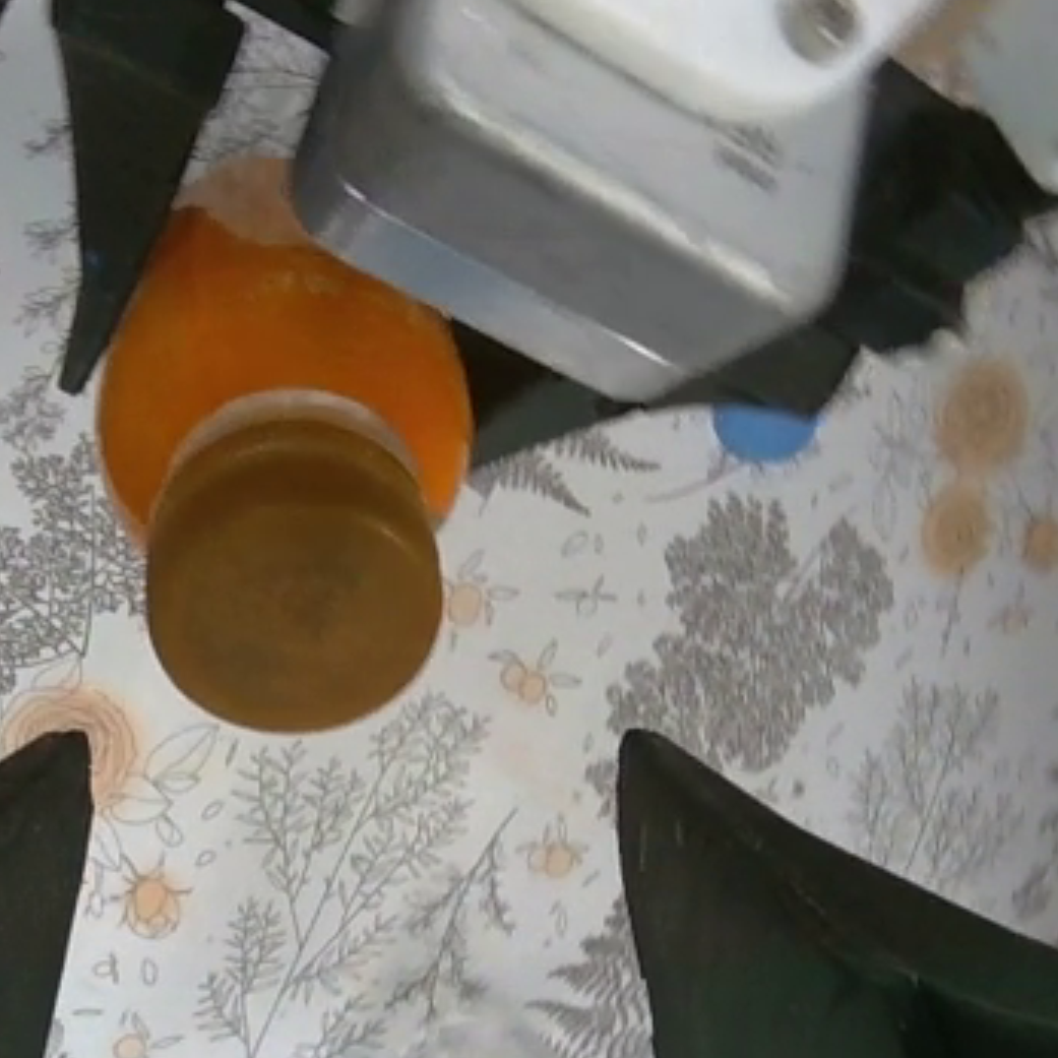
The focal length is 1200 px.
- distance between the golden-brown cap at x=291, y=550 and the orange bottle at x=285, y=407: 3 cm.
- estimated depth of the orange bottle: 17 cm.
- width of the golden-brown cap: 4 cm.
